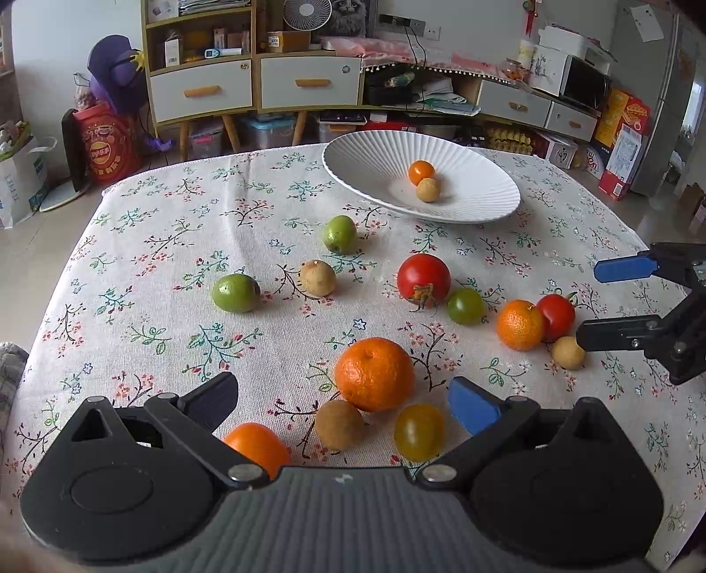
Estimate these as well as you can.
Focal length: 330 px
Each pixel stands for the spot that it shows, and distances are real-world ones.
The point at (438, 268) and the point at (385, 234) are 0.084 metres apart.
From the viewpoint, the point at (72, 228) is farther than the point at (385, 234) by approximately 0.528 metres.
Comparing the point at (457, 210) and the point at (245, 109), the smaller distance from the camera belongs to the point at (457, 210).
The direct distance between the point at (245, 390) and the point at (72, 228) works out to 1.118 metres.
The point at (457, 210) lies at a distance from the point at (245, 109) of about 1.010 metres.
